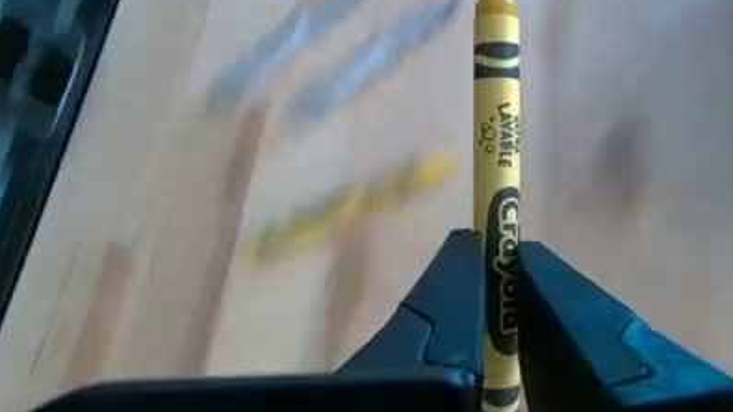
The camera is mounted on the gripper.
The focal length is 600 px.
Q1. Pixel [665, 375] is it farther from camera than the yellow crayon at [494, 104]?
A1. No.

Q2. Is pixel [90, 297] more distant from the camera than 4.8 inches?
A2. Yes.

Q3. Work out whether pixel [529, 184] or pixel [130, 184] is the more distant one.
A3. Pixel [130, 184].

Q4. Find the distance between pixel [552, 58] and the camera.
A4. 10.0 inches.

Q5. Using depth, how far is pixel [568, 32] from the yellow crayon at [494, 104]?
A5. 7.2 inches.

Q6. Depth estimate for pixel [568, 32], please.
A6. 10.0 inches.

Q7. Report the depth value at pixel [268, 307].
A7. 9.9 inches.

Q8. How far are pixel [90, 297] and pixel [665, 375] from each other?
A8. 10.1 inches.

